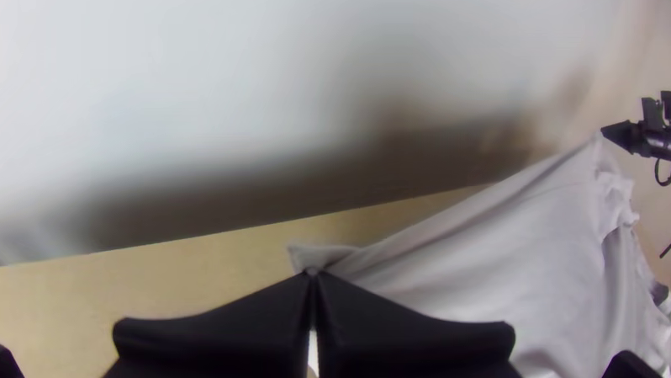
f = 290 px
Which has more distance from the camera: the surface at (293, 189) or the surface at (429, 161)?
surface at (429, 161)
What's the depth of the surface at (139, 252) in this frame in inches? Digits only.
7.4
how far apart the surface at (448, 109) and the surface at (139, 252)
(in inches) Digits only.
21.2
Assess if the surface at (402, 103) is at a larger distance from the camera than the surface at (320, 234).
Yep.
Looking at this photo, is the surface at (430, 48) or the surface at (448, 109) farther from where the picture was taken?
surface at (448, 109)
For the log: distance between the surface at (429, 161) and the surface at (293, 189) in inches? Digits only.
11.7
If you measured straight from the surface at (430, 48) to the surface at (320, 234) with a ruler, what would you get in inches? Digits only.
13.8
